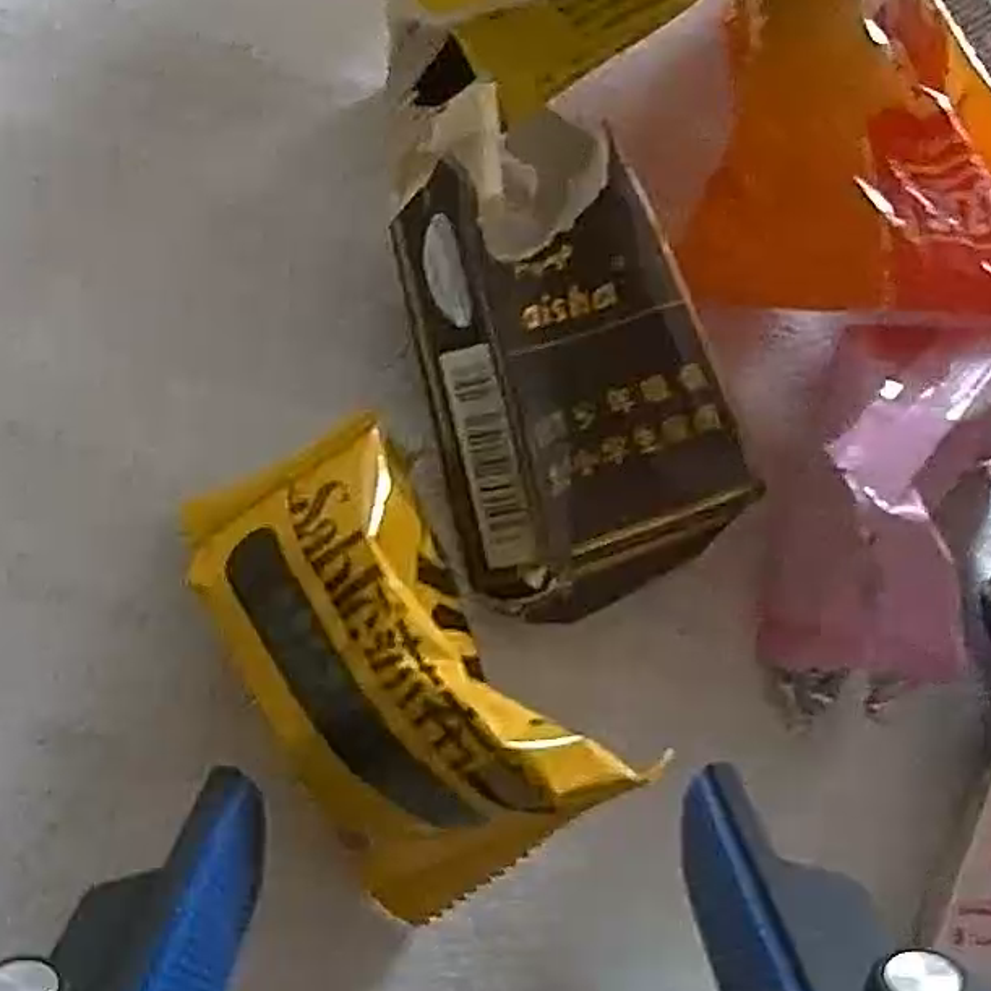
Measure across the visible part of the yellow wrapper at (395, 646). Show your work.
Actual size ≈ 5.9 cm
Edge pixels: (276, 463), (531, 854)
Size in pixels = √((531 − 276)² + (854 − 463)²) = 467 px
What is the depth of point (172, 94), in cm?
15.4
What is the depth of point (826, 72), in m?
0.17
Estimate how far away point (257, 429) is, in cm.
15.0
